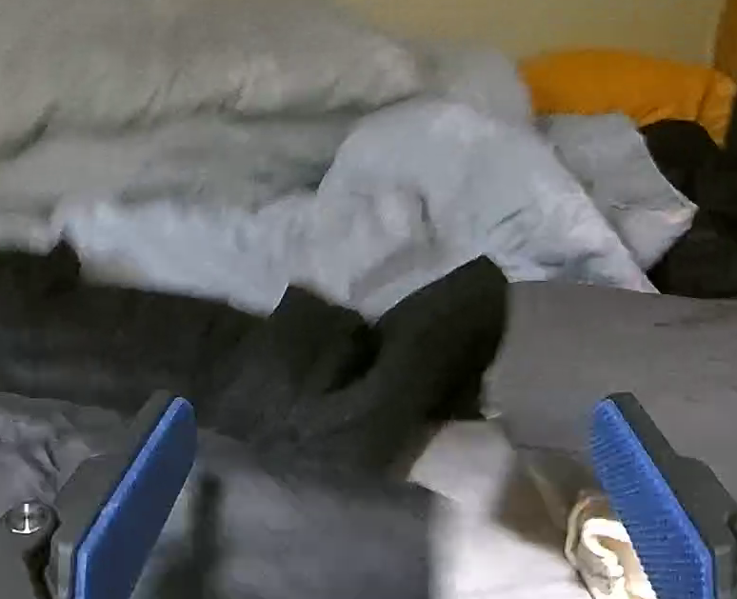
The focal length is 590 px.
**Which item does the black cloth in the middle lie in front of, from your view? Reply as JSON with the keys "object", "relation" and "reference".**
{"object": "black cloth", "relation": "in front of", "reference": "pale blue bedding"}

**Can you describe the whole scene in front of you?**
I see a heap of rumpled fabric and bedding in grey, pale blue and black, with an orange item at the back by a yellowish wall. My two gripper fingers reach in from the bottom corners, and some white and cream cloth lies near the right one.

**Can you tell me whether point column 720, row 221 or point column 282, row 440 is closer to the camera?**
It looks like point column 282, row 440 is nearer.

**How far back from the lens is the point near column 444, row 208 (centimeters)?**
It's about 60 centimetres away.

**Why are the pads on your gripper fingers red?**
They aren't red; the pads on my gripper fingers are blue.

